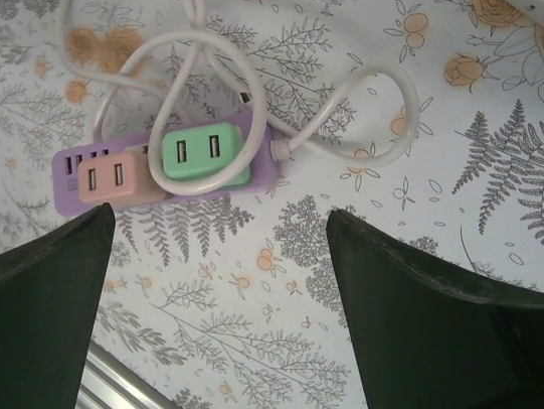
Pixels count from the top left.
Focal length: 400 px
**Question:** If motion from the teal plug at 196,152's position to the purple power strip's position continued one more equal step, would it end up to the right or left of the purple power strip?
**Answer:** left

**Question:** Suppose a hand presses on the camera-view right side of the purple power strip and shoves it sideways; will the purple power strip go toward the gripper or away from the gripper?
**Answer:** away from the gripper

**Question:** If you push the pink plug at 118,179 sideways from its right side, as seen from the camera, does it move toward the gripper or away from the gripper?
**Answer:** away from the gripper

